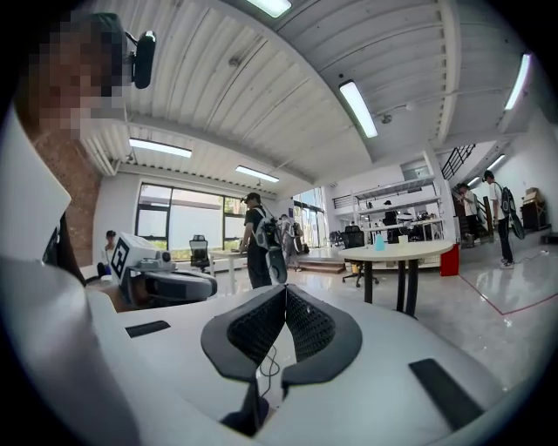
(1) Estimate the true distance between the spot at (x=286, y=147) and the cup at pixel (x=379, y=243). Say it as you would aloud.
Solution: Two hundred sixty-three centimetres.
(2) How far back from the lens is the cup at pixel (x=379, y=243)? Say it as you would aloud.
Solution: Ninety-five centimetres.
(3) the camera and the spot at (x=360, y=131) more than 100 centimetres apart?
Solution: Yes.
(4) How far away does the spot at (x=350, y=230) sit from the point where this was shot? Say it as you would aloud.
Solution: Two hundred sixty-nine centimetres.
